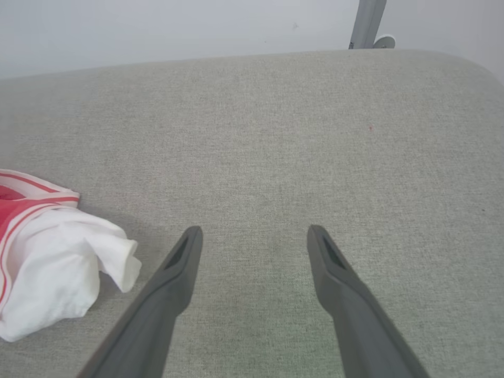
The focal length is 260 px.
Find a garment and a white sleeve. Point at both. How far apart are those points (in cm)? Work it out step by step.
Garment: at (12, 251), depth ≈ 16.3 cm
White sleeve: at (71, 244), depth ≈ 15.7 cm
Difference across the image ≈ 4.5 cm
Depth difference = 16.3 - 15.7 = 0.6 cm
Total distance = sqrt(difference across the image^2 + depth difference^2) = sqrt(4.5^2 + 0.6^2) = 4.5 cm
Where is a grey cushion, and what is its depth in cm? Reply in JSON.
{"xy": [378, 145], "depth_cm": 23.9}
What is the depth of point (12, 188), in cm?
21.8
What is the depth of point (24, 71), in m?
0.494
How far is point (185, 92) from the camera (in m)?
0.287
